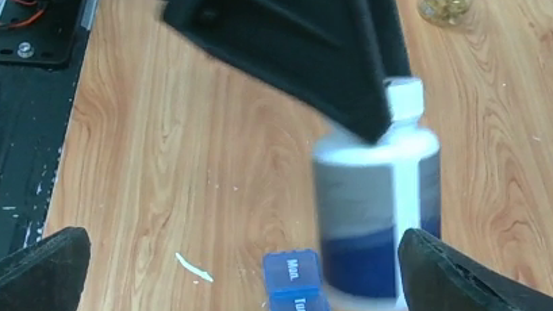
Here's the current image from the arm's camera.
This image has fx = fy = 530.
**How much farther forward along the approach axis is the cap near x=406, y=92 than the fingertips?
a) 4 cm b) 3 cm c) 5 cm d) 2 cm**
c

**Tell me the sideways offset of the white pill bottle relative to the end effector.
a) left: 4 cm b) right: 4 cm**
b

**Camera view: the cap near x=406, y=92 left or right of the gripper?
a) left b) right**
b

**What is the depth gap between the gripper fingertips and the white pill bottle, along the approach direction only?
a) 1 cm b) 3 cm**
b

